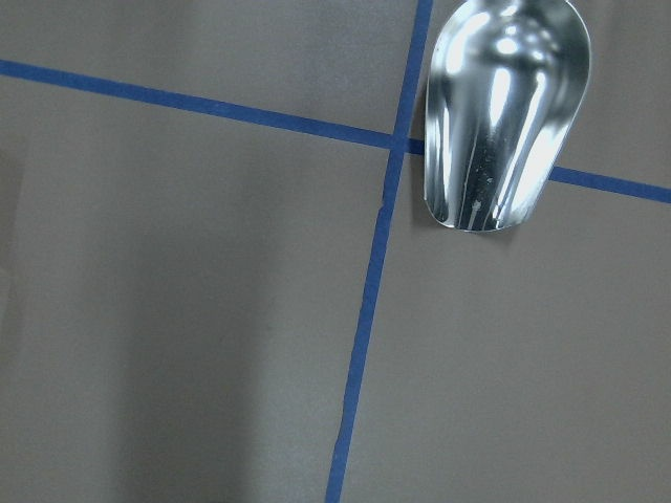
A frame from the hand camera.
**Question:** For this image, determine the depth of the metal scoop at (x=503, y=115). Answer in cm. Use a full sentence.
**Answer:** Measured from the camera, the metal scoop at (x=503, y=115) is 29.1 cm away.

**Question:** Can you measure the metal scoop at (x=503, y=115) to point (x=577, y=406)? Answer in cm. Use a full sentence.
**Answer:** Measured point to point, the metal scoop at (x=503, y=115) and point (x=577, y=406) are 20.3 cm apart.

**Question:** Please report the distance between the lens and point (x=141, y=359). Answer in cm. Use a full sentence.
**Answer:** The distance from the camera to point (x=141, y=359) is 31.9 cm.

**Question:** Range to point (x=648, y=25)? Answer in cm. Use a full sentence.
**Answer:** The distance between the lens and point (x=648, y=25) is 32.8 cm.

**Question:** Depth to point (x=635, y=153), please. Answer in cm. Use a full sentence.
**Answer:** Point (x=635, y=153) lies at roughly 33.0 cm from the camera.

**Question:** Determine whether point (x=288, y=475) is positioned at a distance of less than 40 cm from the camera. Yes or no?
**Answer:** Yes

